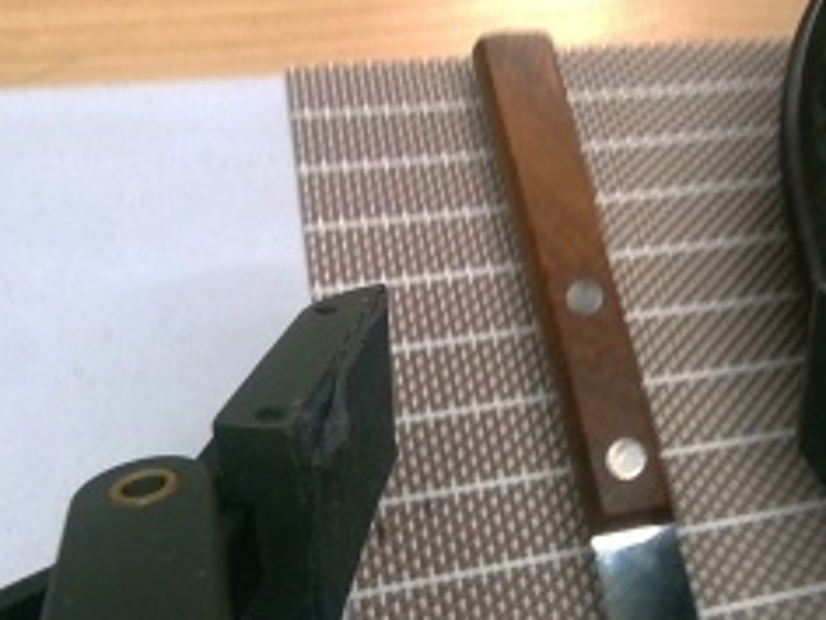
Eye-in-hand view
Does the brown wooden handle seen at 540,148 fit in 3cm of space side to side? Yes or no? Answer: Yes.
